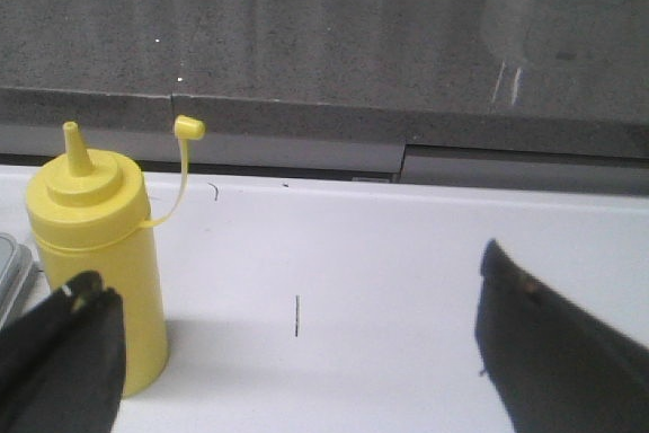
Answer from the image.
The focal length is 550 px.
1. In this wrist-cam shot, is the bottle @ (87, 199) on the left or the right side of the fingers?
Left
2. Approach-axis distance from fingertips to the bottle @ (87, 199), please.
15.4 centimetres
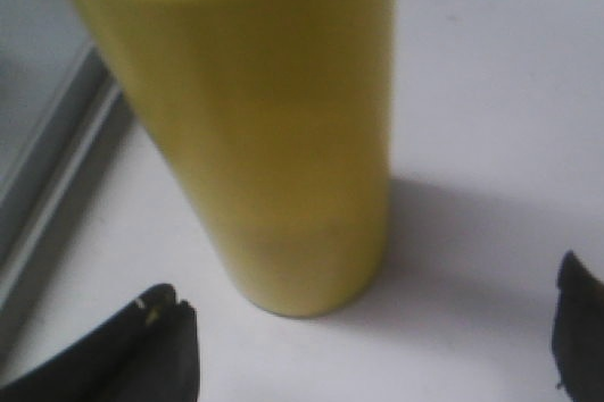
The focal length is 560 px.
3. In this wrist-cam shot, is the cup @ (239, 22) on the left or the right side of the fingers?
Left
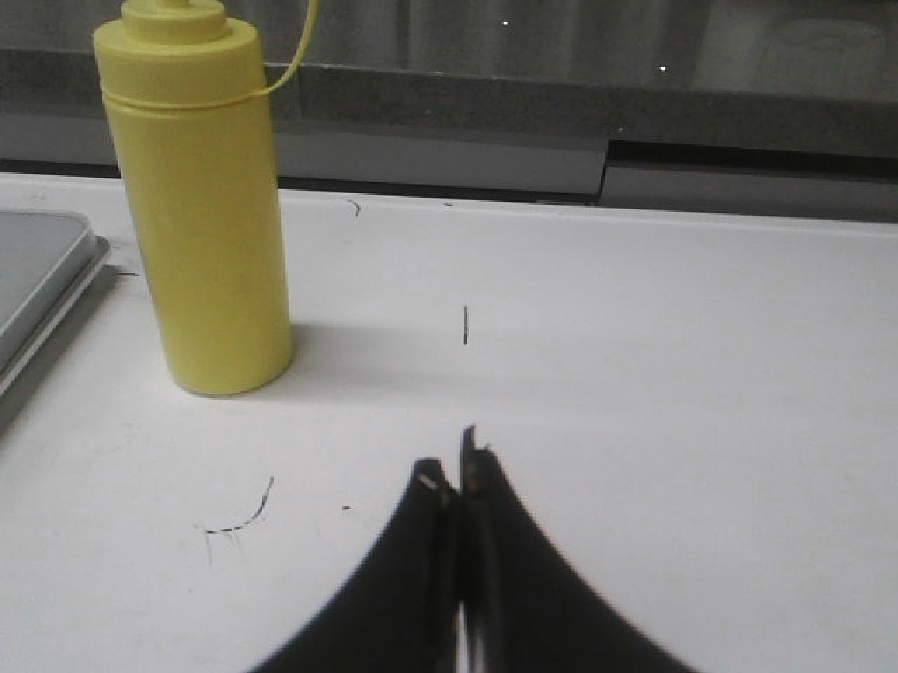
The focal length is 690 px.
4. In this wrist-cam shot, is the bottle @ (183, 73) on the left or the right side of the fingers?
Left
